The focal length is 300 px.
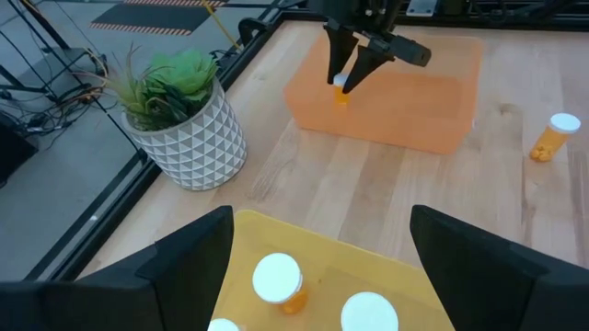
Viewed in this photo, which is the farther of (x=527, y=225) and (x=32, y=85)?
(x=32, y=85)

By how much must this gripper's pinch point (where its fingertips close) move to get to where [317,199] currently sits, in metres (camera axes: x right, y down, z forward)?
(0.017, 0.023, 0.285)

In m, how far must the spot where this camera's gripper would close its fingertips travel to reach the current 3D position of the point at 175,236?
0.05

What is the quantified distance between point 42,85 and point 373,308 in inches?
127.16

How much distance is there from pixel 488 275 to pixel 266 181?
14.53 inches

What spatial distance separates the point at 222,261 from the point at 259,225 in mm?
249

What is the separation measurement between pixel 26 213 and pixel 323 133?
2.20 m

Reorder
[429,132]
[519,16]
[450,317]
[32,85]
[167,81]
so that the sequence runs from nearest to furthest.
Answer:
[450,317] → [167,81] → [429,132] → [519,16] → [32,85]

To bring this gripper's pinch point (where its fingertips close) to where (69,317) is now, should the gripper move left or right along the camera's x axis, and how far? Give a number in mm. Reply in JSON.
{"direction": "left", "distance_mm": 41}

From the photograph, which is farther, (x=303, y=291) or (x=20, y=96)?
(x=20, y=96)

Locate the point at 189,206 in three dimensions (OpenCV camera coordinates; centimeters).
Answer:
(-15.4, 5.5, 42.5)

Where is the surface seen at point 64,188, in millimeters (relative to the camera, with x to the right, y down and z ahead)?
(-1489, 127, 1892)

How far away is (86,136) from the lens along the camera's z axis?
85.64 inches

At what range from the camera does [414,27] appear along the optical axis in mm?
594

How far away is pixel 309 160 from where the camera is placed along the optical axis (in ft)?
1.44

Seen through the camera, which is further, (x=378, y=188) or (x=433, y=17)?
(x=433, y=17)

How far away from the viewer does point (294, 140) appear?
18.47 inches

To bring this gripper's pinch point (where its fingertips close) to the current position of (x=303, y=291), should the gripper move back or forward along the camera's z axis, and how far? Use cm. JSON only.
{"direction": "forward", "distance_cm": 20.1}

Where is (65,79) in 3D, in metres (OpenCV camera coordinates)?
(-2.109, -0.811, 2.689)

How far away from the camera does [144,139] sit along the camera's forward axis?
353 mm

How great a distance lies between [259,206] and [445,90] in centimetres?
34.5

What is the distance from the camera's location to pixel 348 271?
327mm

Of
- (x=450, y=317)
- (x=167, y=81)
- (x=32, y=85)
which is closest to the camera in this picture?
(x=450, y=317)

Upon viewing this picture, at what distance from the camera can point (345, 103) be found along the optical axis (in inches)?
17.85

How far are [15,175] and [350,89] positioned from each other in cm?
263.0

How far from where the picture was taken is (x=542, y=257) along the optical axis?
66 mm

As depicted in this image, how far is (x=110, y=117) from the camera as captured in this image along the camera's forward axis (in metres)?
2.16
